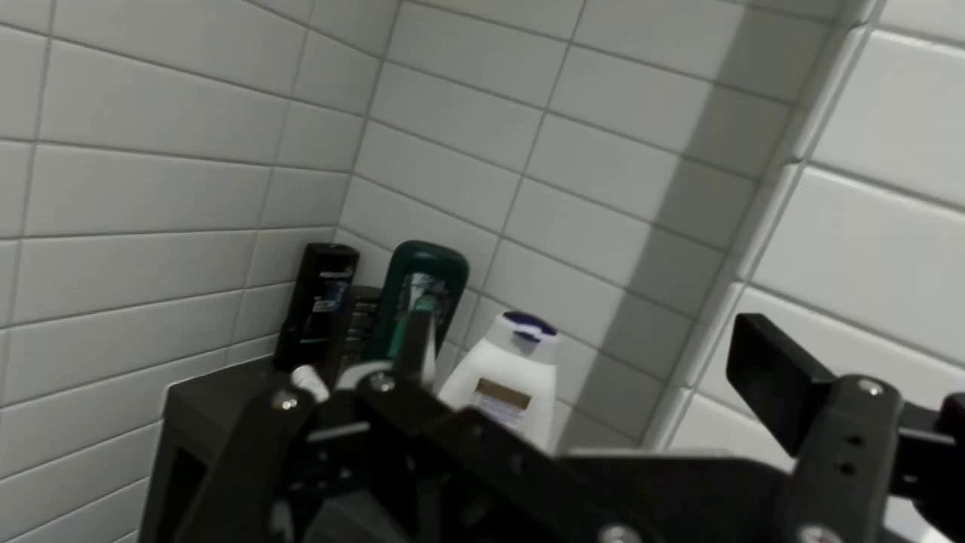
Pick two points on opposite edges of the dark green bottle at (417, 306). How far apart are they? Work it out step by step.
Physical span ~ 8.2 cm
Opposite edges: (382, 296), (452, 316)
Span in the image = sqrt((452 - 382)**2 + (316 - 296)**2) = 73 px
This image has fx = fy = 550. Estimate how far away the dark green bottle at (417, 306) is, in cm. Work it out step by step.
Depth = focal length * physical span / span in the image = 550 * 8.2 / 73 = 61.8 cm
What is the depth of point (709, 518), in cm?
8.2
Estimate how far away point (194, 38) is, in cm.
46.0
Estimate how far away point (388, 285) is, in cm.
61.3
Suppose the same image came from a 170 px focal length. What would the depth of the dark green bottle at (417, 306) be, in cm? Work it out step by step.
Depth = focal length * physical span / span in the image = 170 * 8.2 / 73 = 19.1 cm
